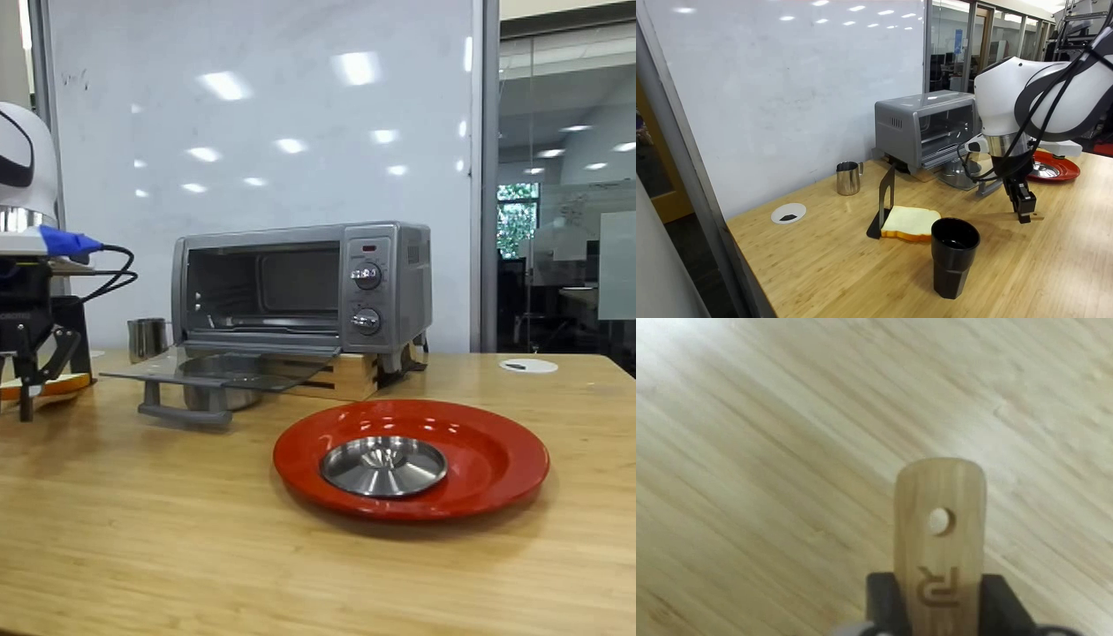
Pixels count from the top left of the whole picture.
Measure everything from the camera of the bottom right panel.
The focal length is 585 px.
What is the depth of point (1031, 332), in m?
0.220
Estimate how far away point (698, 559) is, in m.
0.212
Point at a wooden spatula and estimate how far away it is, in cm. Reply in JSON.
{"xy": [939, 556], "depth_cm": 15.7}
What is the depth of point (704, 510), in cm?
21.2
